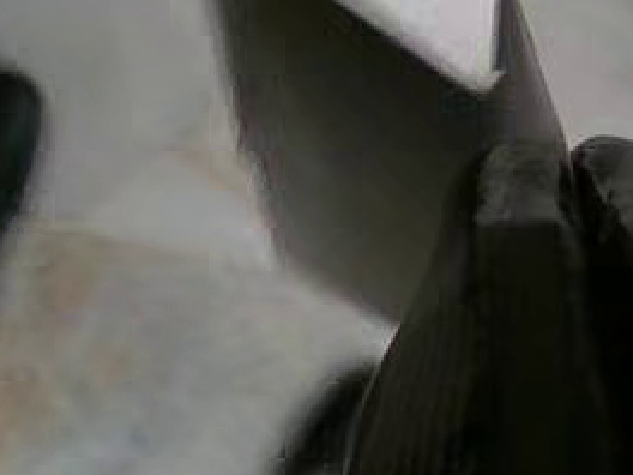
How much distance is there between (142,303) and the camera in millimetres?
664

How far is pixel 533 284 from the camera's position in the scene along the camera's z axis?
0.065 meters

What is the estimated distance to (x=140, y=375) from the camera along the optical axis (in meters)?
0.666

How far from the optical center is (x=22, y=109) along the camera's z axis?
64.9cm

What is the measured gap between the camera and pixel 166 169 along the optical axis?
0.661m

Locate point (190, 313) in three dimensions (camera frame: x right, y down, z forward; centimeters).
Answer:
(-8.0, 4.7, 66.3)

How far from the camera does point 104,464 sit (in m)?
0.669

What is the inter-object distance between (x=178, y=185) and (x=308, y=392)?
0.522 ft

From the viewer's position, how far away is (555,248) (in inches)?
2.69

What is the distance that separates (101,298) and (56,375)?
0.182ft

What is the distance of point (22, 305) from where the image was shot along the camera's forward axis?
66.8cm

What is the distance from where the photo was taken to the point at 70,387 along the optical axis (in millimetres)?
669

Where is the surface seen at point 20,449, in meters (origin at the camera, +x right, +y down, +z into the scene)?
(-0.185, 0.131, 0.671)

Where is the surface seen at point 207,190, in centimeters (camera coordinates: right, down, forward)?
(-7.1, -3.2, 66.0)
